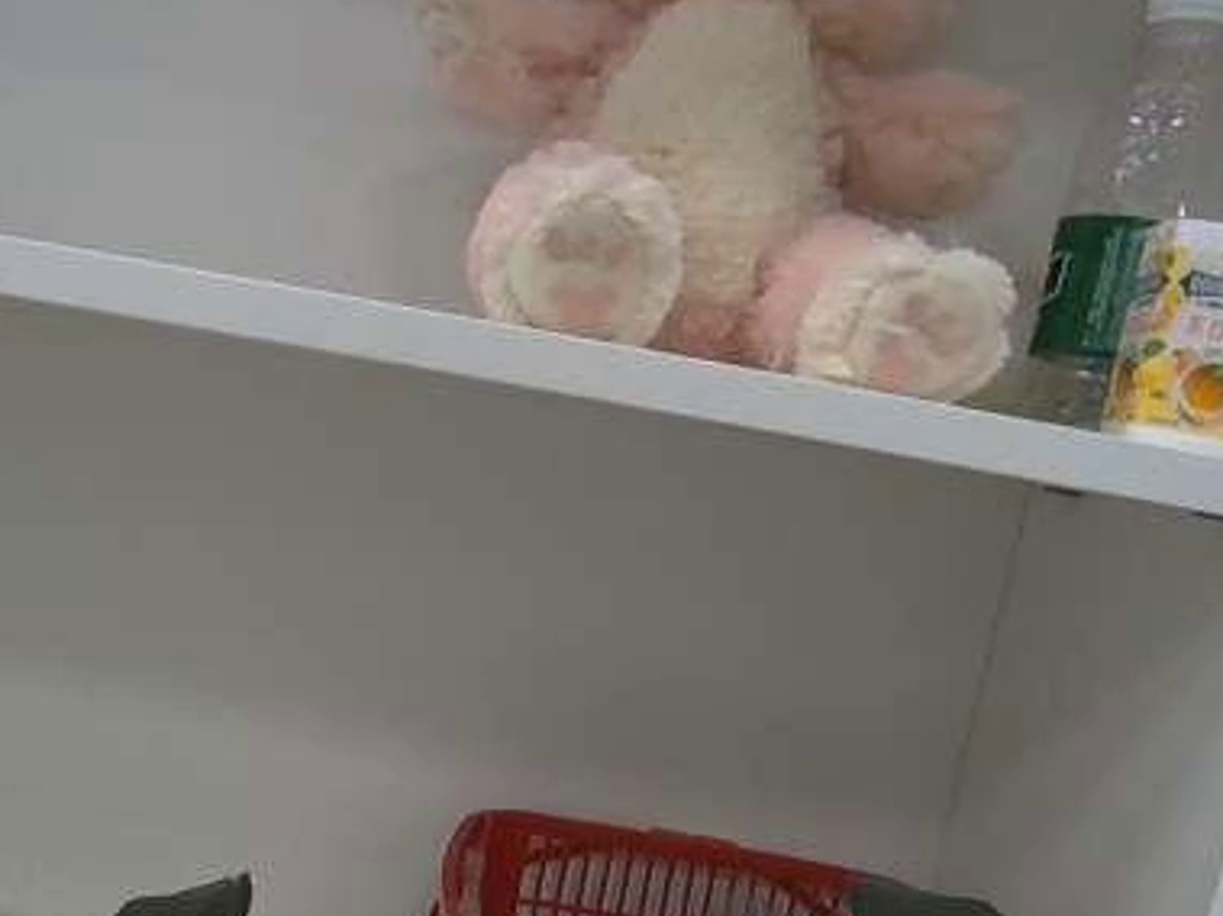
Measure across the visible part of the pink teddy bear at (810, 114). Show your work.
Actual size ≈ 21.9 cm
Edges: (469, 114), (1014, 114)
Size in pixels = 1014 − 469 = 545 px
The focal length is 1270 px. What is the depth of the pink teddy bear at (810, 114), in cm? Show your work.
Distance = focal length × actual size / size in pixels = 1270 × 21.9 / 545 = 51.0 cm
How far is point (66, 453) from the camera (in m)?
0.645
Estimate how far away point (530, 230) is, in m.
0.415
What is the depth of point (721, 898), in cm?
65.9
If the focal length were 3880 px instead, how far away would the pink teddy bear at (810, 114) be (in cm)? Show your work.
Distance = focal length × actual size / size in pixels = 3880 × 21.9 / 545 = 155.9 cm
